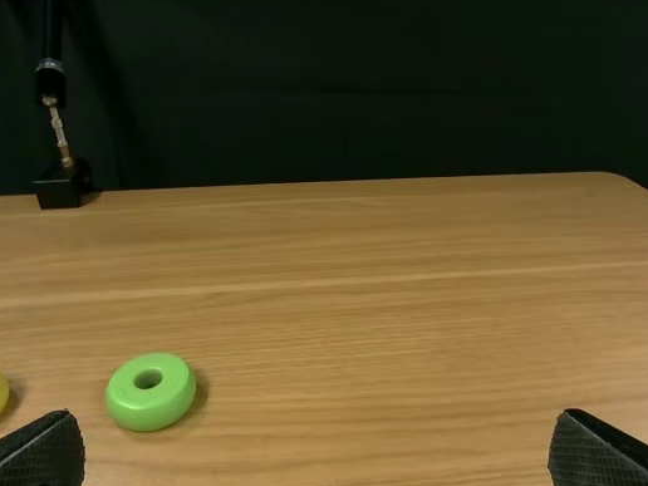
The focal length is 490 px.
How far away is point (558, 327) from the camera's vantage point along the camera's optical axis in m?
0.370

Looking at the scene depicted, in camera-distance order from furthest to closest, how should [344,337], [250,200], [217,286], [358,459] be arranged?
[250,200] → [217,286] → [344,337] → [358,459]

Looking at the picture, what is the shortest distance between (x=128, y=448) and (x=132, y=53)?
53.4 cm

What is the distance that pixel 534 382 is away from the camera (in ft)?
1.044

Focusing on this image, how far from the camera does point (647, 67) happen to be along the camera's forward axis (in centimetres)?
66.6

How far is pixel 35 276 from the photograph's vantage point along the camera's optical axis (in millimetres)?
429

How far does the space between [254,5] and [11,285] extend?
432mm

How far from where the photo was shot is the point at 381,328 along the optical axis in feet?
1.203

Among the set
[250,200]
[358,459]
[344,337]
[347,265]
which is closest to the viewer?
[358,459]

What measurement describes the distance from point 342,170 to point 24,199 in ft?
1.361

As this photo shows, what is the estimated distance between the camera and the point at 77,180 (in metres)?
0.570

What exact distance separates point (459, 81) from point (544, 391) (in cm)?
47.4

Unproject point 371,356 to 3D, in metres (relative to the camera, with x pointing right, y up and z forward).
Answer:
(0.033, -0.079, 0.339)

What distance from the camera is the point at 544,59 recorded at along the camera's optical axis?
0.656 meters

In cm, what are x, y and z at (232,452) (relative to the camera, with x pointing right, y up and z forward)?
(-5.1, -11.8, 26.8)

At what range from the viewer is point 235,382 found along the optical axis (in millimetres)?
317

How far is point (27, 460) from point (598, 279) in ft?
1.490

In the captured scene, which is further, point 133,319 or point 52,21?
point 52,21

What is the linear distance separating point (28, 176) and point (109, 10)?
0.858 feet

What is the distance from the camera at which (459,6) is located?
0.624 meters

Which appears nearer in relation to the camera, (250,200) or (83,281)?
(83,281)

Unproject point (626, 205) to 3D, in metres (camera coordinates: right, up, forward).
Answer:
(0.345, 0.043, 0.563)

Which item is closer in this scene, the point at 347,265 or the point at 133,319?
the point at 133,319
